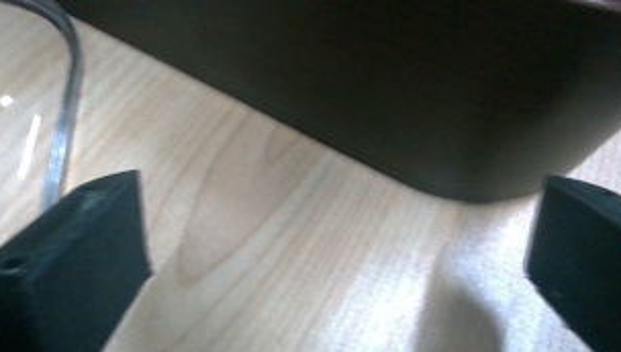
Measured from the camera, the spot at pixel (472,127) is 9.5 centimetres away.
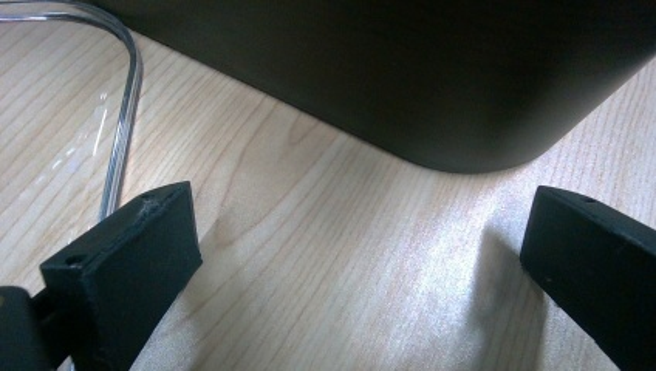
Measured from the camera, the spot at pixel (519,144) is 9.0 centimetres away.
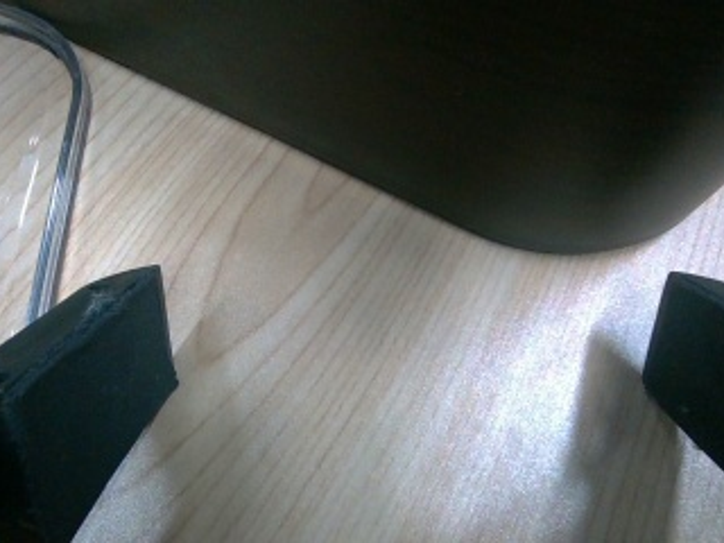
Measured from the camera, the spot at pixel (295,487) is 8.6 centimetres away.
